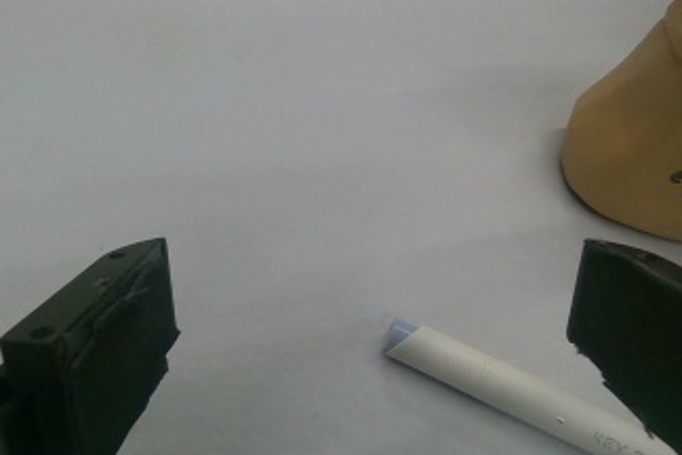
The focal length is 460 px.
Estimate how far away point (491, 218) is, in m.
0.18
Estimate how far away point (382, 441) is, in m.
0.13
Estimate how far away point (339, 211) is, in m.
0.17
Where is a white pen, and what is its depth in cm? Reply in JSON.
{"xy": [520, 397], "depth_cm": 13.0}
